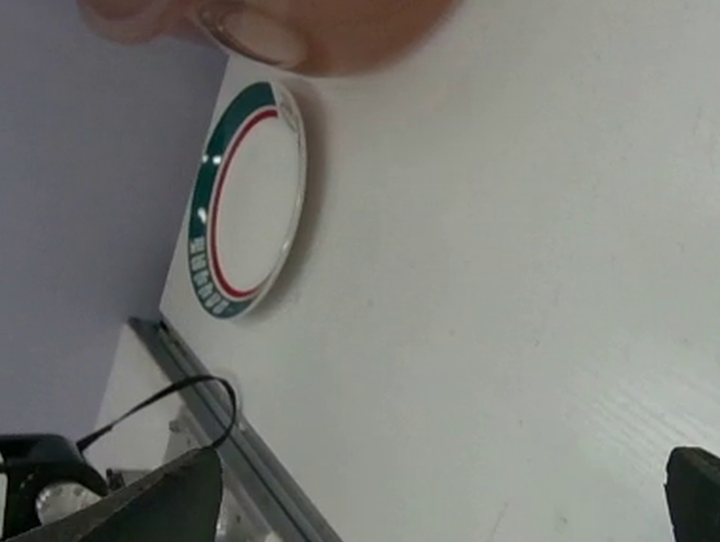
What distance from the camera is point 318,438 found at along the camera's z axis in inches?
20.58

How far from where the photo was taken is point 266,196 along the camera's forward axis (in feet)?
2.084

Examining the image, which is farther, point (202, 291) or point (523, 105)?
point (202, 291)

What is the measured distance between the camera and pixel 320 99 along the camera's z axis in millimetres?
602

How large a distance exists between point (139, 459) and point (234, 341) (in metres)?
0.199

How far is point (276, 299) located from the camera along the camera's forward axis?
1.980ft

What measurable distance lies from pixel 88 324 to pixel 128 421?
117mm

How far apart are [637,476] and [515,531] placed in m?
0.078

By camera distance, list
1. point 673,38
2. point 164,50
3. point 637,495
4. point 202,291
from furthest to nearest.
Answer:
point 164,50 > point 202,291 > point 673,38 > point 637,495

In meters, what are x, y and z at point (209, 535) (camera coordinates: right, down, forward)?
(-0.029, 0.051, 0.143)

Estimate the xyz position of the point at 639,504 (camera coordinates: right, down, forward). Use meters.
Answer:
(0.121, 0.101, 0.305)

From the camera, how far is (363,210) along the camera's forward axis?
0.525 meters

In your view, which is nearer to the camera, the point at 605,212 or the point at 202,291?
the point at 605,212

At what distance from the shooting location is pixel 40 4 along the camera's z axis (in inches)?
28.38

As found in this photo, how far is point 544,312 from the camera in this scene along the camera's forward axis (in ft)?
1.222

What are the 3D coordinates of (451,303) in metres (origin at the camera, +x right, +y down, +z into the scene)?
(0.053, 0.019, 0.433)

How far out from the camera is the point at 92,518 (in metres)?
0.107

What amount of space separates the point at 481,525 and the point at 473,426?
0.053 m

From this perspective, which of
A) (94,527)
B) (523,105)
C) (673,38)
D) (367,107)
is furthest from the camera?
(367,107)

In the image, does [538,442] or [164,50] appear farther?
[164,50]

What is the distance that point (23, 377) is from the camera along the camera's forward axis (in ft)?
2.721

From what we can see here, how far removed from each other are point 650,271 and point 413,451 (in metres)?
0.184

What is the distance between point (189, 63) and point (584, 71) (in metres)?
0.509
